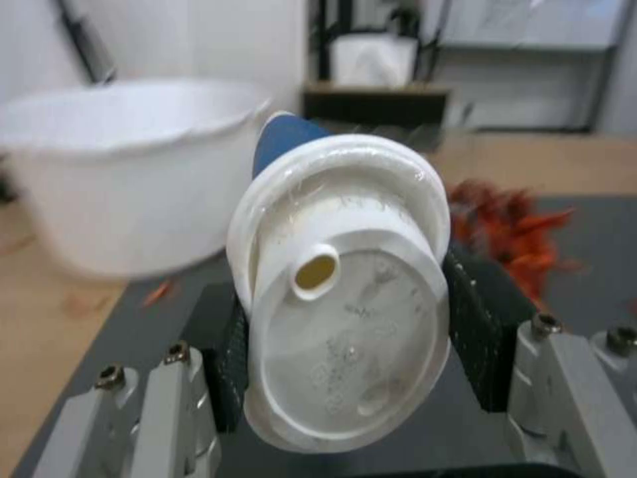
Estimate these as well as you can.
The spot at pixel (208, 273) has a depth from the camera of 276 millimeters.
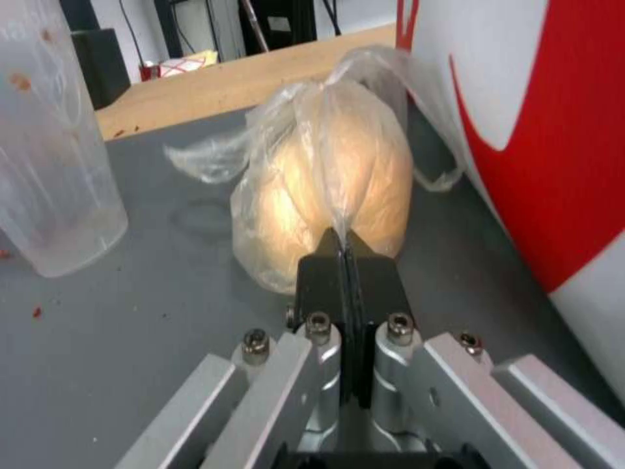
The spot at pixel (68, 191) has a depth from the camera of 187 millimeters.
